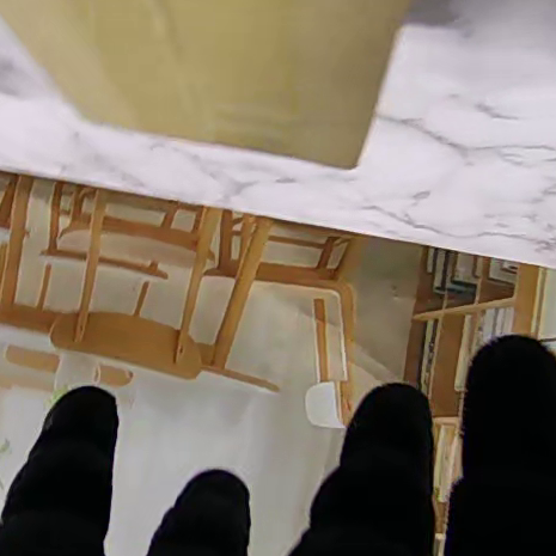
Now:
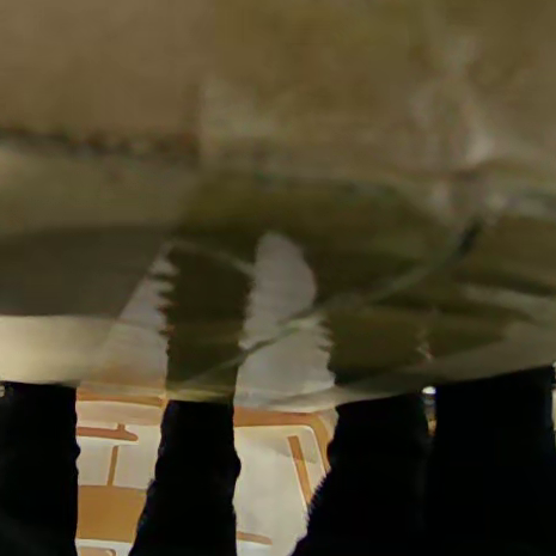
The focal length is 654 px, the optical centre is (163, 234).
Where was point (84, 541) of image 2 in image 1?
[105, 357]
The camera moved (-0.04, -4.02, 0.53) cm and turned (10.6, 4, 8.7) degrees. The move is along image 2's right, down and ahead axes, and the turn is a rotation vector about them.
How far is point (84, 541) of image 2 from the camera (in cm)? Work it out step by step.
Same point in image 1: (105, 357)
Lens distortion: small
With the camera's turn undone = (105, 357) rotated by (-10.6, -4, -8.7) degrees = (84, 501)
Parallax in y = 501 - 541 = -40 px
Pixels from centre = 501 - 234 = 267 px
Depth = (focal length * move down - pixels from centre * move ahead) / parallax = (654 * (-4.02) - 267 * 0.53) / (-40) = (-2629.08 - 141.51) / (-40) = -2770.59 / (-40) = 69.3 cm
